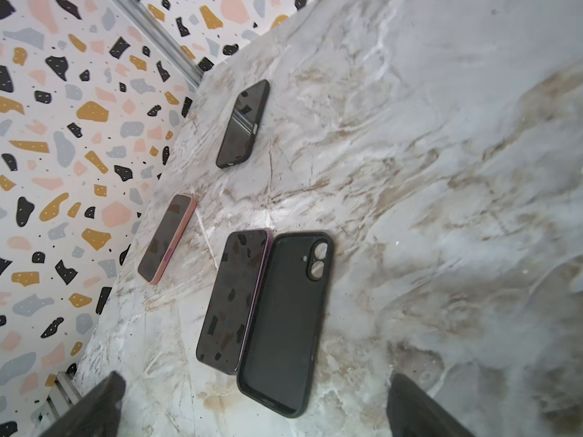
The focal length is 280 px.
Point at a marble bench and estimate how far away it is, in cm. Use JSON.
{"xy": [464, 202], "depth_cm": 20.5}
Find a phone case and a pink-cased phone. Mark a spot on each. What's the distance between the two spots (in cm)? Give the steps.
Phone case: pixel (286, 321), depth ≈ 25.7 cm
Pink-cased phone: pixel (166, 238), depth ≈ 45.8 cm
Gap in the image plane ≈ 19.0 cm
Depth gap = 45.8 − 25.7 = 20.1 cm
Distance = √(gap in the image plane² + depth gap²) = √(19.0² + 20.1²) = 27.7 cm
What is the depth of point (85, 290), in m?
0.57
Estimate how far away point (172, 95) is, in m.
0.72
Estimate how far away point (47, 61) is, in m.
0.54
